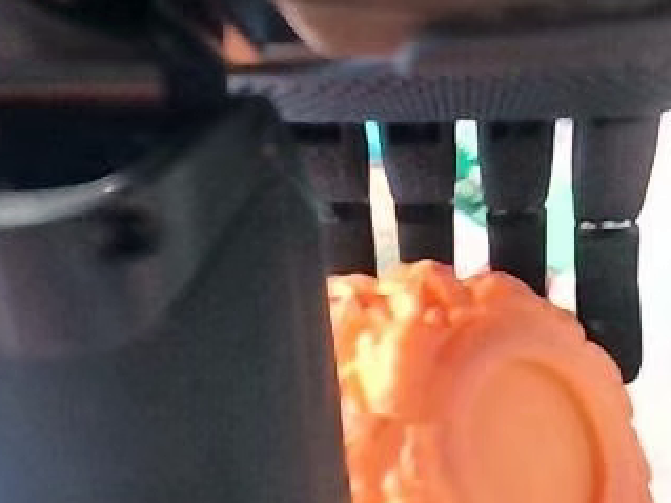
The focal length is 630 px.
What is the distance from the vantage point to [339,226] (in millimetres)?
141

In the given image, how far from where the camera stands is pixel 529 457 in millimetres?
98

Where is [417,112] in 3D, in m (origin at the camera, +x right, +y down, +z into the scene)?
(0.012, -0.020, 0.093)

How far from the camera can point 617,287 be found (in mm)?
128

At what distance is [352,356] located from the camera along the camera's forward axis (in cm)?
11.0

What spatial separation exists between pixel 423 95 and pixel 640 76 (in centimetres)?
2.7

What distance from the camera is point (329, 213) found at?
138mm

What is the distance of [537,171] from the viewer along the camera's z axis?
0.130 metres

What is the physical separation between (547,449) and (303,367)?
2.42 inches

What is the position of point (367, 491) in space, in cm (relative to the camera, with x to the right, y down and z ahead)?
(0.5, 3.7, 9.4)

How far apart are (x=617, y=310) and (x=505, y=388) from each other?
4.4 cm

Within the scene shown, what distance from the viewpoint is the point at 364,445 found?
0.320 ft

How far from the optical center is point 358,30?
0.173ft

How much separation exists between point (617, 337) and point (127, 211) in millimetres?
113

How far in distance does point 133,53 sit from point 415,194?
0.093 m

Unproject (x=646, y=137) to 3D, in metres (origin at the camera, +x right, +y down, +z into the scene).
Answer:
(0.059, -0.022, 0.113)

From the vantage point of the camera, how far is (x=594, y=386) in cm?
10.5

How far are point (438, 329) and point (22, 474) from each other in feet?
0.234
